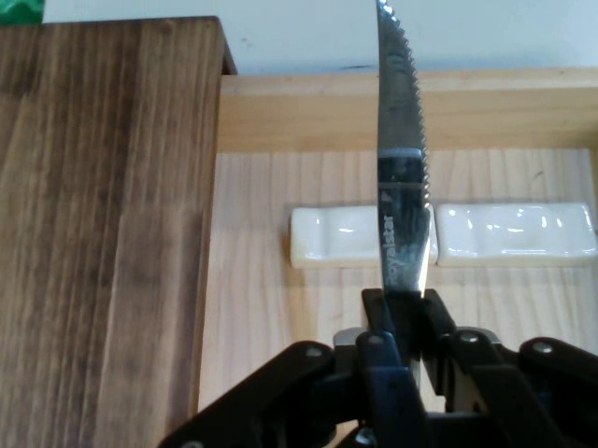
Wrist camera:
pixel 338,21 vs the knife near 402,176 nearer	knife near 402,176
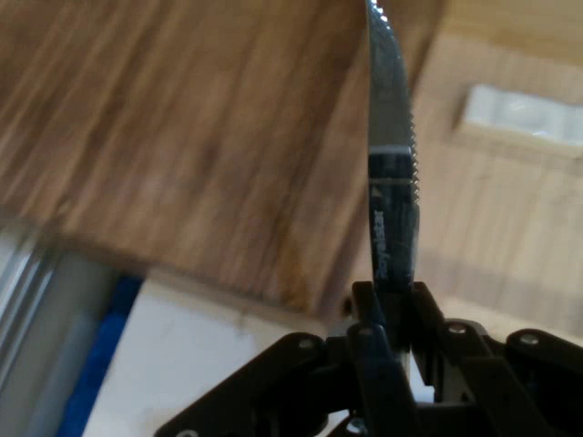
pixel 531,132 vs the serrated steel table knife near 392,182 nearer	serrated steel table knife near 392,182
